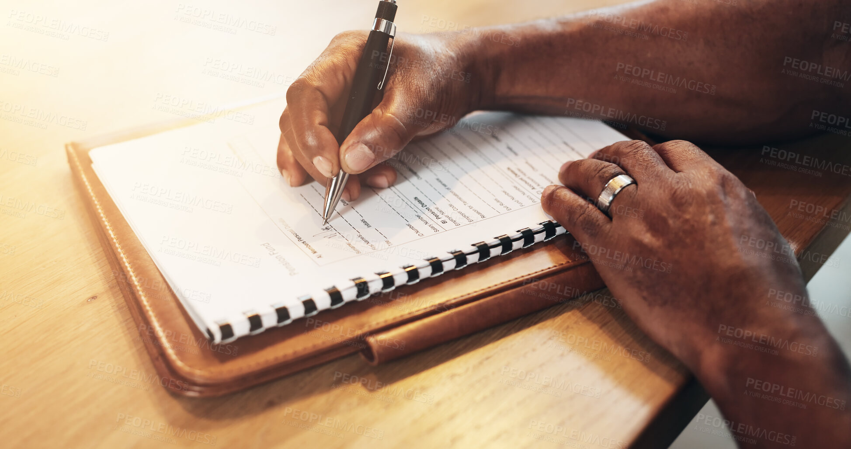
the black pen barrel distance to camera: 14 in
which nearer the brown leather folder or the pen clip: the brown leather folder
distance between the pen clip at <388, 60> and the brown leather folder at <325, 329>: 7 in
